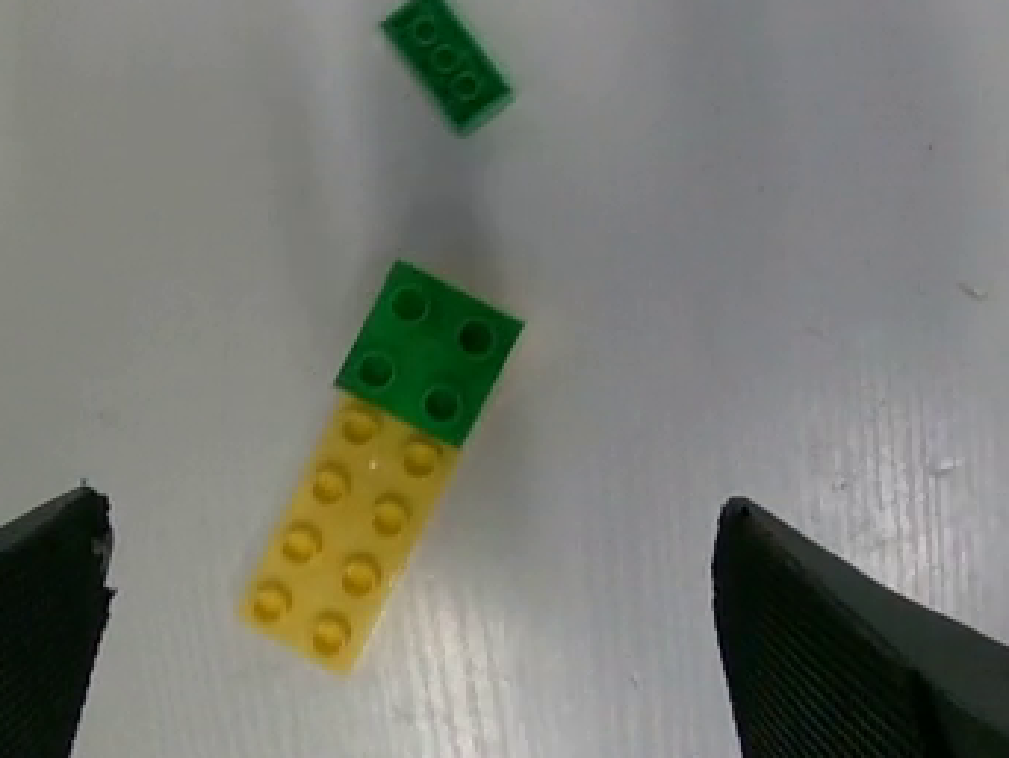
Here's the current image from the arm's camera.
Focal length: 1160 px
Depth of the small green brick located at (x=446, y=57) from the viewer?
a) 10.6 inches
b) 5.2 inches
a
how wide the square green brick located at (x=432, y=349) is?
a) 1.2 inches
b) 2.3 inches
a
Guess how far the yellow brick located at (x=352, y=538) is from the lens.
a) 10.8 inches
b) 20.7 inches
a
